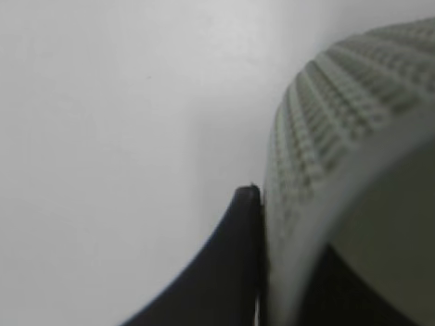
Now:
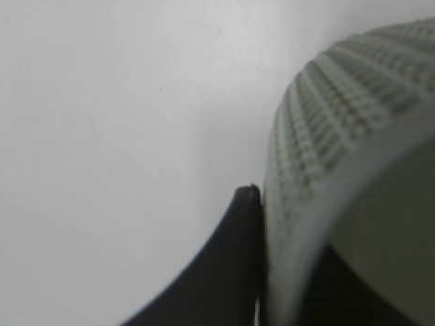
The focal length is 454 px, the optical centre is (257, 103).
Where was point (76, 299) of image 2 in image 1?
[64, 290]
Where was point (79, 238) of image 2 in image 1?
[67, 228]
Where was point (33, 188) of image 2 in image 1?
[20, 178]
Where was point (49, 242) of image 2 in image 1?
[37, 232]
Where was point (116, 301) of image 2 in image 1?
[105, 291]
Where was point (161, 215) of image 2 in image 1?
[151, 205]
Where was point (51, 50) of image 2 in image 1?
[38, 37]
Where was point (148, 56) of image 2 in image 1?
[137, 45]
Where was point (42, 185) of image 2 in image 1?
[29, 175]
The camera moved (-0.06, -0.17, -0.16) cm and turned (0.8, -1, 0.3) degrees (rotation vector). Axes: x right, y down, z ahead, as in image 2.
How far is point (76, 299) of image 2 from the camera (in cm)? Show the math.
In image 1: (64, 290)
Lens distortion: small
Corrected for the turn = (64, 290) rotated by (-0.8, 1, -0.3) degrees = (73, 297)
Disparity in x = 73 - 76 = -3 px, too small to triangulate
Depth by eye: about 22.7 cm
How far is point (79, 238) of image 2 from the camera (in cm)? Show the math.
In image 1: (67, 228)
Lens distortion: small
Corrected for the turn = (67, 228) rotated by (-0.8, 1, -0.3) degrees = (76, 235)
Disparity in x = 76 - 79 = -3 px, too small to triangulate
Depth by eye: about 22.2 cm
